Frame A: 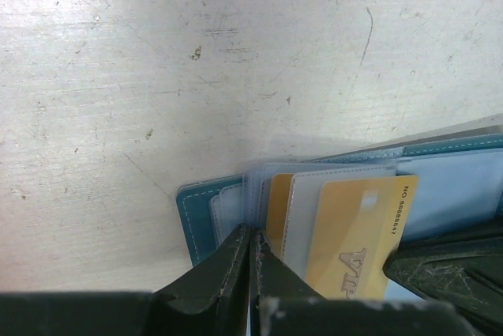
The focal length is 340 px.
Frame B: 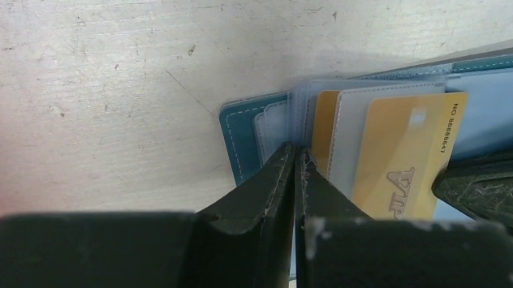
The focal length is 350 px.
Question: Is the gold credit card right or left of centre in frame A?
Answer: right

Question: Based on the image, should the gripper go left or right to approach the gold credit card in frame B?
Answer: right

